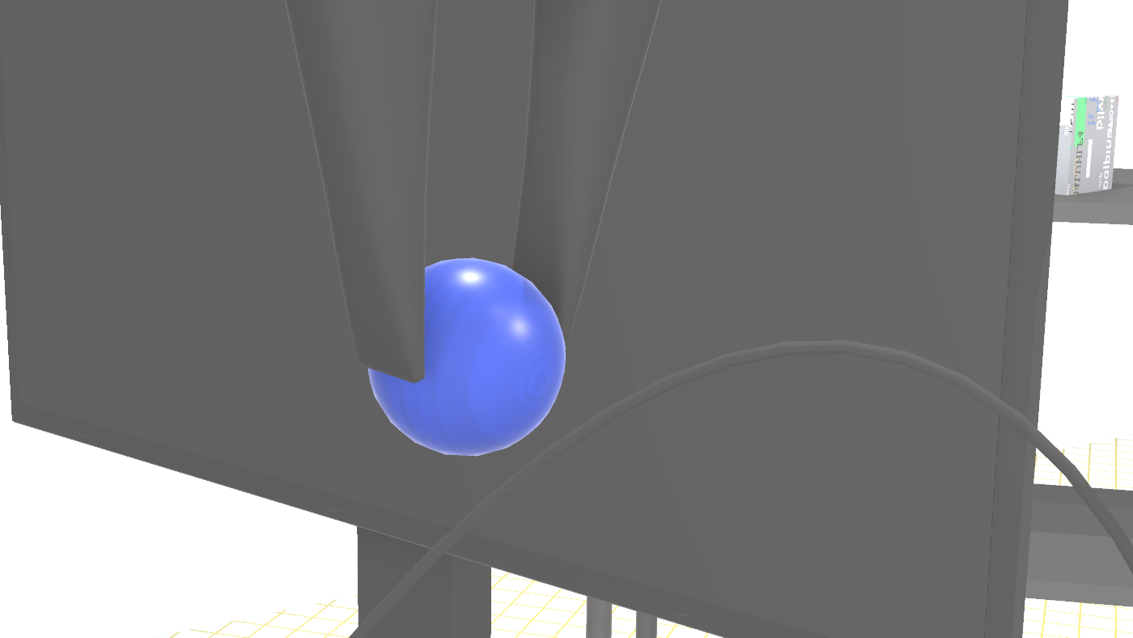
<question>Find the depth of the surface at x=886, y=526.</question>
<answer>0.529 metres</answer>
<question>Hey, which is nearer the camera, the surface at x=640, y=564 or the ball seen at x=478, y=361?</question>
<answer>The ball seen at x=478, y=361</answer>
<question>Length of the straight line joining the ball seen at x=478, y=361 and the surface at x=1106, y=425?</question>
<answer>3.719 metres</answer>
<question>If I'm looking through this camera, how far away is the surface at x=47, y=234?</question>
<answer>0.803 metres</answer>
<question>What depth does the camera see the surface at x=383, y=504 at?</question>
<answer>0.679 metres</answer>
